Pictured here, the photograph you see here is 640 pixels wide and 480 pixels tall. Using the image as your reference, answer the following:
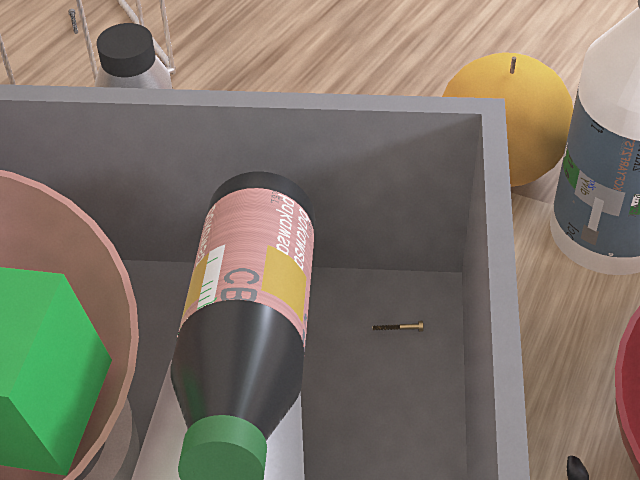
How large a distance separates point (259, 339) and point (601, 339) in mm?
235

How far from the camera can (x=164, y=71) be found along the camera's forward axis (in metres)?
0.605

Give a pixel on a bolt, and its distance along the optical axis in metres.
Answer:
[400,326], 0.567 metres

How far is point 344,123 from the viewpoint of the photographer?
51.6cm

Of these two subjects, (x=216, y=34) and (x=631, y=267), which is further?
(x=216, y=34)

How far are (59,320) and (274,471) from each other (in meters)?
0.107

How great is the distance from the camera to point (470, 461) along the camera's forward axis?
0.499 m

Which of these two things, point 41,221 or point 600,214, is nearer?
point 41,221

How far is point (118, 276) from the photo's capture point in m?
0.459

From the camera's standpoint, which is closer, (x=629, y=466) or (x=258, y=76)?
(x=629, y=466)

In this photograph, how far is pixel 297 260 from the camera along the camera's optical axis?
45.9cm

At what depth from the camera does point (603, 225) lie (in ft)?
1.868

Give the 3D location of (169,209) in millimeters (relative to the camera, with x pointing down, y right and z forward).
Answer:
(-16, -79, 571)

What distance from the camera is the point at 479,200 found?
501mm

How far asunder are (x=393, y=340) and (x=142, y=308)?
0.135 m

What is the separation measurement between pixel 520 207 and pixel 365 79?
0.144 meters

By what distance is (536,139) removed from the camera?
591 millimetres

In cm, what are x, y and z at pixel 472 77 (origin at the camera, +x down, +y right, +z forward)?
(-9.0, 8.4, 60.3)
